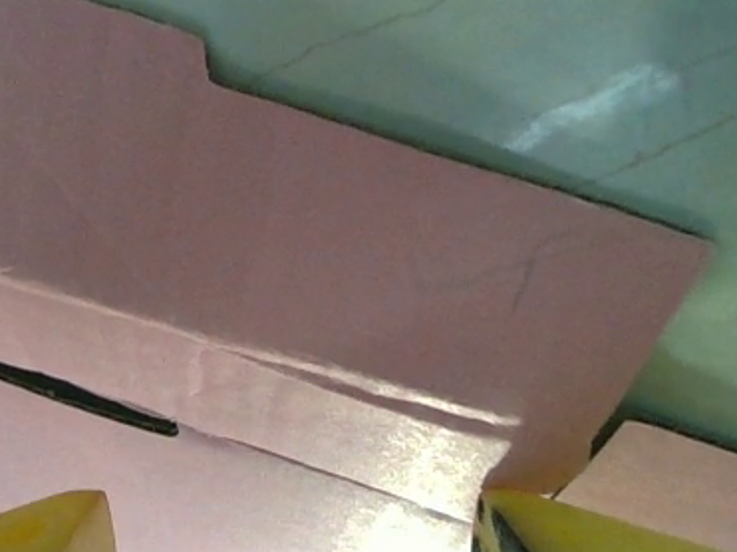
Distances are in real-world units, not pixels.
Find the distance between pixel (x=398, y=483) and pixel (x=493, y=124).
0.057 m
Depth-wise, how much farther is pixel (x=34, y=475) than pixel (x=181, y=231)?
0.053 m
Tell me if pixel (x=493, y=124) is beyond 0.1 m from the camera. Reply YES or NO.
NO
How far is pixel (x=171, y=56) from pixel (x=374, y=400)?
0.047 m
Tell me by how much pixel (x=398, y=483) is farther from the camera than pixel (x=515, y=545).
0.024 m
